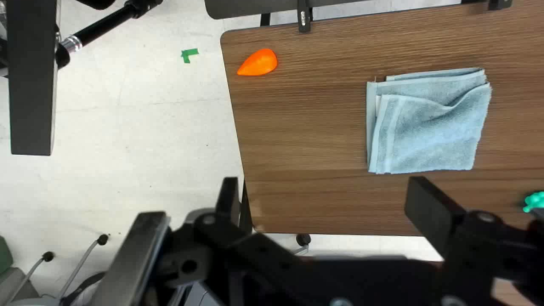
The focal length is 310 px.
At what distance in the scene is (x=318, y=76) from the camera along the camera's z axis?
549 mm

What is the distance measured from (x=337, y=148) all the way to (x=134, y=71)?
1.15 meters

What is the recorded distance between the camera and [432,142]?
0.56 meters

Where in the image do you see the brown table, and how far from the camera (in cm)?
(305, 127), 60.0 cm

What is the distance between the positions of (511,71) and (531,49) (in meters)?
0.04

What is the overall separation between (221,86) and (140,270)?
1.35 meters

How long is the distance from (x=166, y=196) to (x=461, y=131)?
1.54 m

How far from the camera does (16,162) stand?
181.1 centimetres

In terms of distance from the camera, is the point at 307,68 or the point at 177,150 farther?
the point at 177,150

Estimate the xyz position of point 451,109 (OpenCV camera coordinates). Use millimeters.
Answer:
(305, -75, 529)

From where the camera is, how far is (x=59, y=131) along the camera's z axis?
1.65 meters

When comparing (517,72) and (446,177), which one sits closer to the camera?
(517,72)

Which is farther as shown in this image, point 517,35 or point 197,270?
point 517,35

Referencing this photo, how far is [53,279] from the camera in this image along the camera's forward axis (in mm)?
2315

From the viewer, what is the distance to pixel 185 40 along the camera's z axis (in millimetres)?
1300

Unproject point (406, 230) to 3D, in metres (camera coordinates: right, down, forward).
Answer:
(0.290, 0.164, 0.672)

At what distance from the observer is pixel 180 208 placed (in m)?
1.78

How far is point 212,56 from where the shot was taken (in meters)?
1.31
